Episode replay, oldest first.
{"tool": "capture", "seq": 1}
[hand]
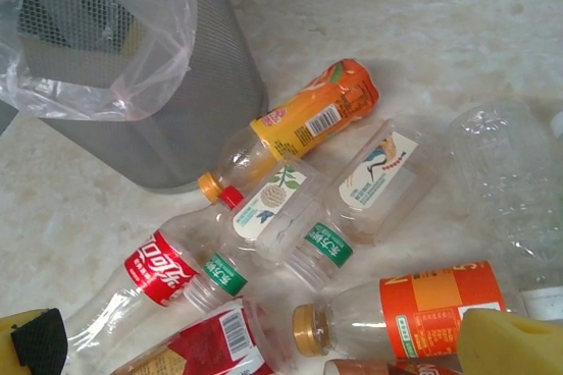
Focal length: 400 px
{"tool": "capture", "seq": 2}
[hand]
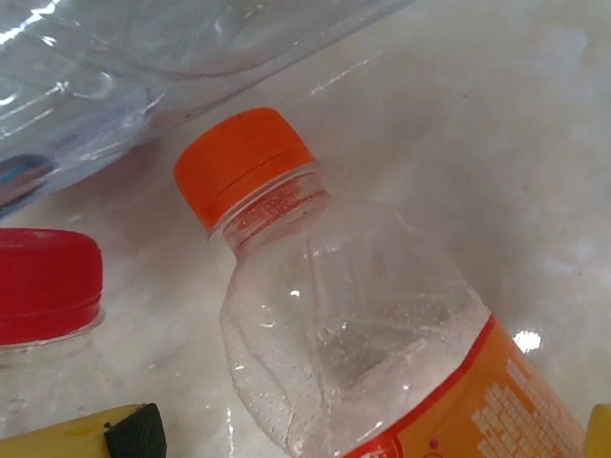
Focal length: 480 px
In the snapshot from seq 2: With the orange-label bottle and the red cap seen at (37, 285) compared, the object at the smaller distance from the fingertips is the orange-label bottle.
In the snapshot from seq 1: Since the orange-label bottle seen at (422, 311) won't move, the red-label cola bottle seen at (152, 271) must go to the right in the image to meet it.
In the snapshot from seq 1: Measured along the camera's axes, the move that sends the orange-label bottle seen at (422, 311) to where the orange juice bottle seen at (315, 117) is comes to 5.5 centimeters left, 14.8 centimeters up and 12.5 centimeters forward.
